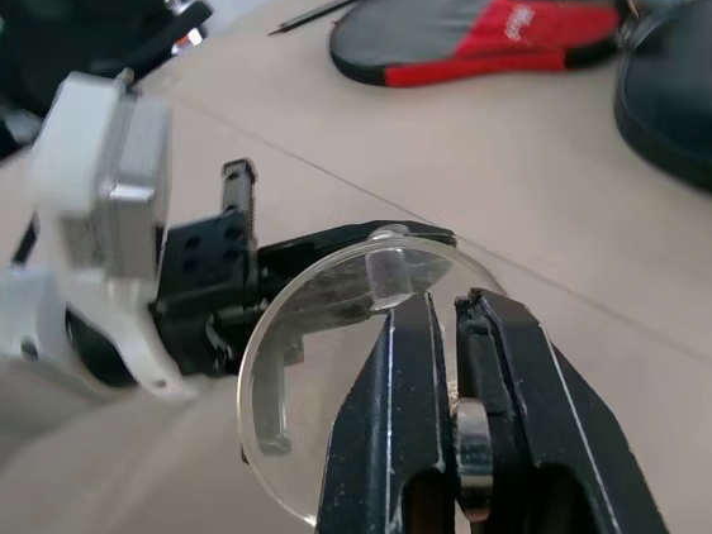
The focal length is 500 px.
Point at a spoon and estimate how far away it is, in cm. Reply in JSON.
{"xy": [473, 467], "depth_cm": 5.8}
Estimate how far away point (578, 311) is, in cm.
23.1
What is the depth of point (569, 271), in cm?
24.7
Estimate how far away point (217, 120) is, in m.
0.460
